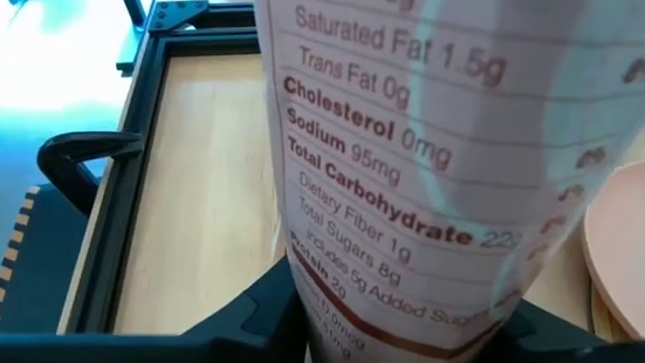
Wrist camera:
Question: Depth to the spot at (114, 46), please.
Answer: about 1856 mm

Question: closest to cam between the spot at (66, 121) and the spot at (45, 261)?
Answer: the spot at (45, 261)

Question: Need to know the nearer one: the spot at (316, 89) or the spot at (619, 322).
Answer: the spot at (316, 89)

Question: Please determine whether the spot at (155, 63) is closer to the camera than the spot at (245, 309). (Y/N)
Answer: N

